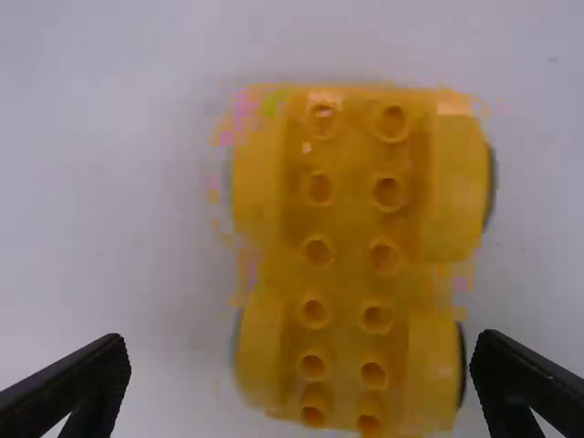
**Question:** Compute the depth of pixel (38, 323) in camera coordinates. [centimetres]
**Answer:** From where the picture was taken, pixel (38, 323) is about 14.3 centimetres away.

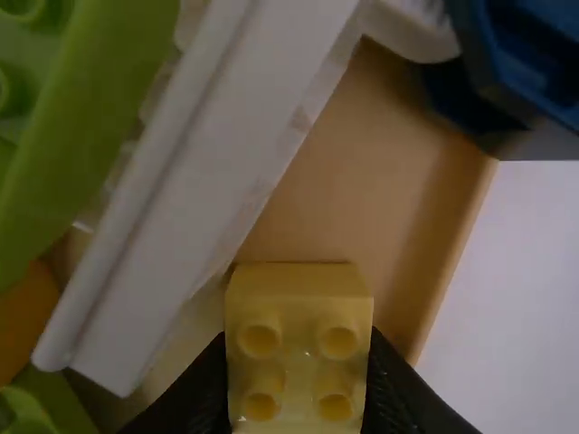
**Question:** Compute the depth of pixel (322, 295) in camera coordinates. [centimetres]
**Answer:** From where the picture was taken, pixel (322, 295) is about 7.5 centimetres away.

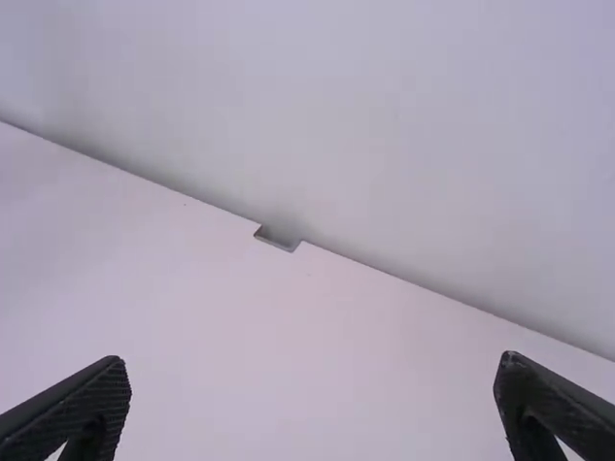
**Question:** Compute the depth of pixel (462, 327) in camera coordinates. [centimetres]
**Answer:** From where the picture was taken, pixel (462, 327) is about 46.0 centimetres away.

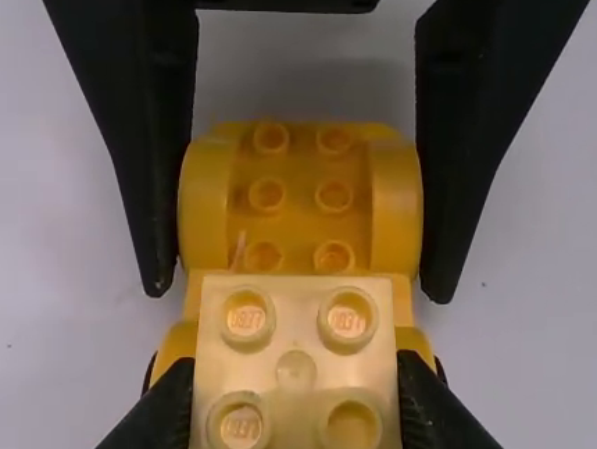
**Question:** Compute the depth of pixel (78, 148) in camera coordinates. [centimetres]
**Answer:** From where the picture was taken, pixel (78, 148) is about 16.4 centimetres away.

